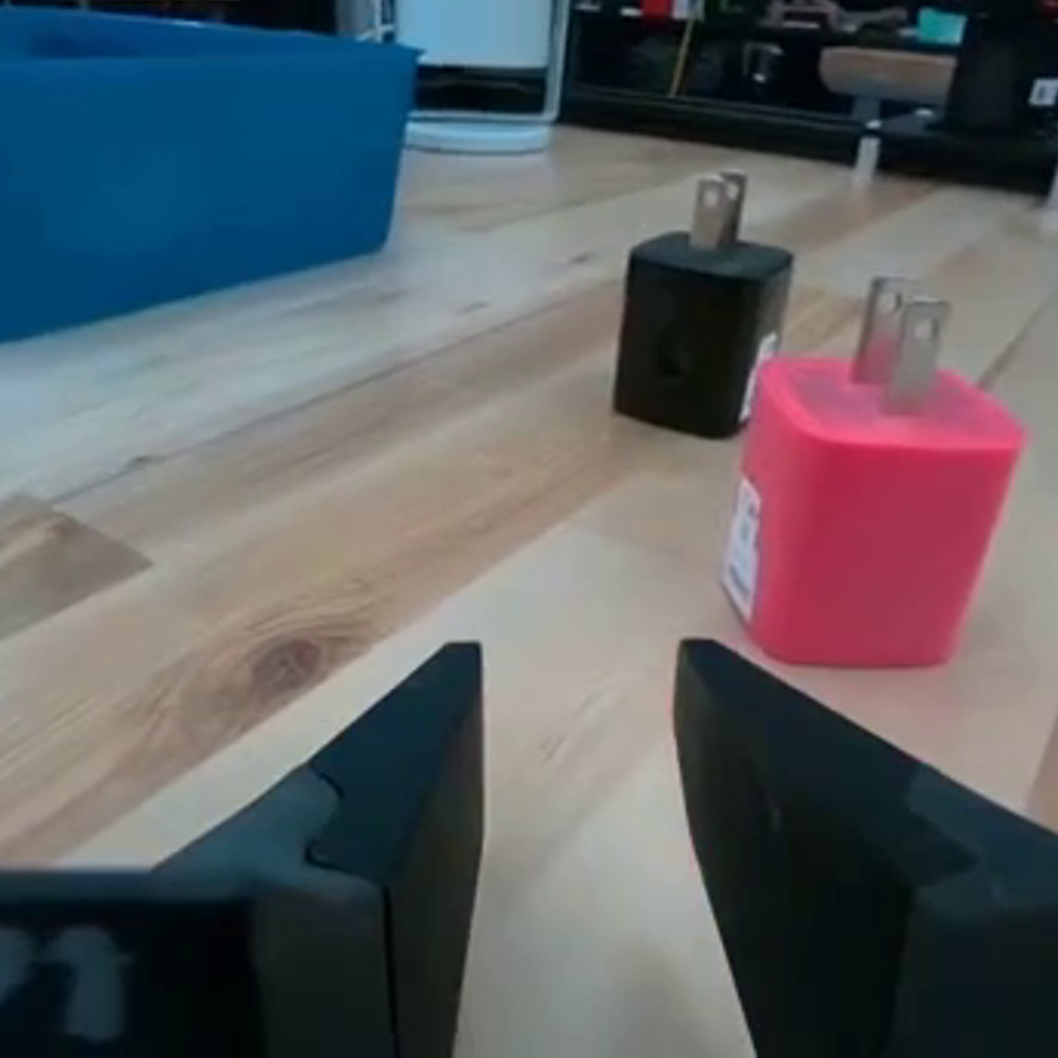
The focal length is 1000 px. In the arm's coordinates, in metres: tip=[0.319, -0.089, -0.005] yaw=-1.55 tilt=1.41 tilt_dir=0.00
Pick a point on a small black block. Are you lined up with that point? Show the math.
Small black block: pixel (702, 327)
Spot straight below the gripper: (562, 861)
Error right in the picture ≈ 0.035 m
Error up in the picture ≈ 0.128 m
Picture right, in the arm's axes = (cos(yaw), sin(yaw)) = (cos(-1.55), sin(-1.55)) = (0.021, -1.000)
Picture up, in the arm's axes = (-sin(yaw), cos(yaw)) = (1.000, 0.021)
Move = error right × picture right + error up × picture up = 0.035 × (0.021, -1.000) + 0.128 × (1.000, 0.021) = (0.129, -0.032) m
Target = tip + move = (0.319, -0.089) + (0.129, -0.032) = (0.448, -0.121) m
Distance to move = √(0.129² + (-0.032)²) = 0.133 m
Lined up (within 0.02 m)? 0.133 ≥ 0.02, so no
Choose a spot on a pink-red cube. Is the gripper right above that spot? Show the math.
Pink-red cube: pixel (859, 521)
Spot straight below the gripper: (562, 861)
Error right in the picture ≈ 0.044 m
Error up in the picture ≈ 0.043 m
Picture right, in the arm's axes = (cos(yaw), sin(yaw)) = (cos(-1.55), sin(-1.55)) = (0.021, -1.000)
Picture up, in the arm's axes = (-sin(yaw), cos(yaw)) = (1.000, 0.021)
Move = error right × picture right + error up × picture up = 0.044 × (0.021, -1.000) + 0.043 × (1.000, 0.021) = (0.044, -0.043) m
Target = tip + move = (0.319, -0.089) + (0.044, -0.043) = (0.363, -0.132) m
Distance to move = √(0.044² + (-0.043)²) = 0.062 m
Lined up (within 0.02 m)? 0.062 ≥ 0.02, so no
